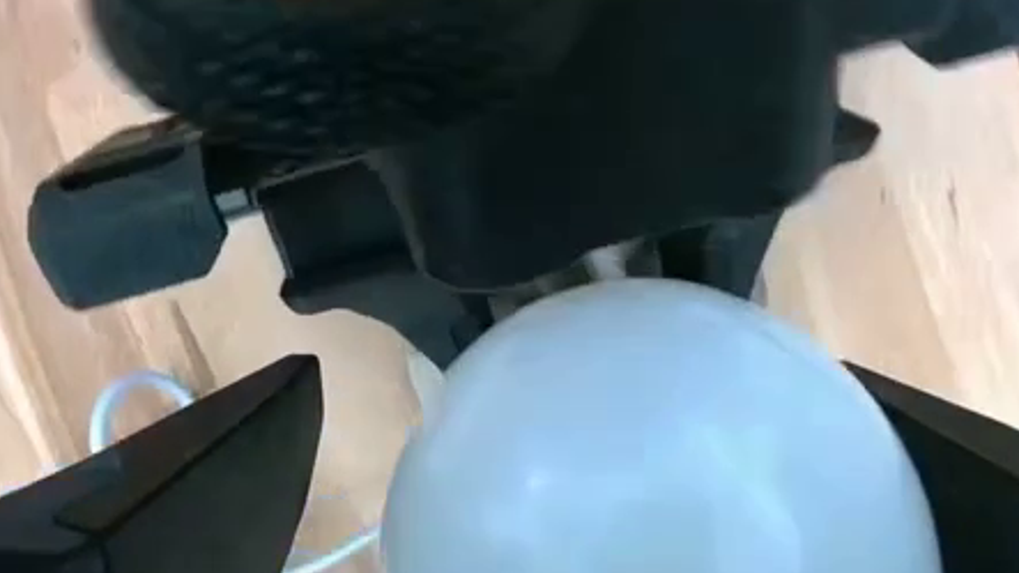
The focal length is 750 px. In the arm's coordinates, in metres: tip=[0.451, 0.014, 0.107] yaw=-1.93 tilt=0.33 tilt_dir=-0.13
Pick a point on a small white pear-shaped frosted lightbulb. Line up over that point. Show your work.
Small white pear-shaped frosted lightbulb: at (659, 512)
Where the gripper would land: (574, 382)
Offset right in the image ≈ 0.007 m
Offset up in the image ≈ -0.005 m
Image right, in the arm's axes = (cos(yaw), sin(yaw)) = (cos(-1.93), sin(-1.93)) = (-0.352, -0.936)
Image up, in the arm's axes = (-sin(yaw), cos(yaw)) = (0.936, -0.352)
Move = offset right × image right + offset up × image up = 0.007 × (-0.352, -0.936) + (-0.005) × (0.936, -0.352) = (-0.007, -0.005) m
Goal = tip + move = (0.451, 0.014) + (-0.007, -0.005) = (0.444, 0.009) m
Distance to move = √((-0.007)² + (-0.005)²) = 0.009 m
Already lined up (within 0.02 m)? 0.009 < 0.02, so yes
